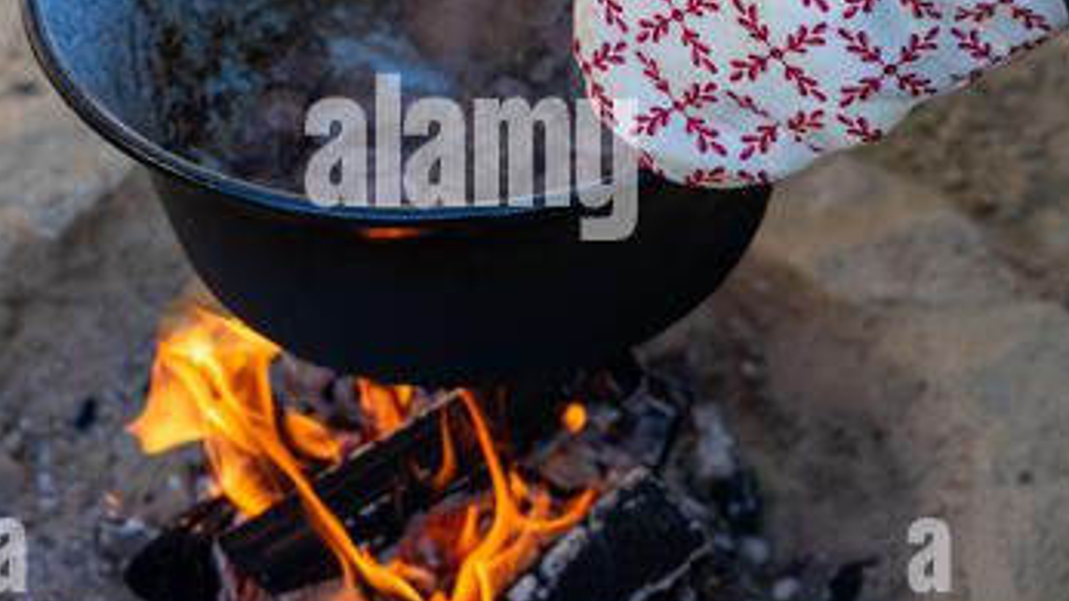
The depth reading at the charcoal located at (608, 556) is 1.19 m.
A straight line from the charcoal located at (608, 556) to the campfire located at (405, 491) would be 0.10 m long.
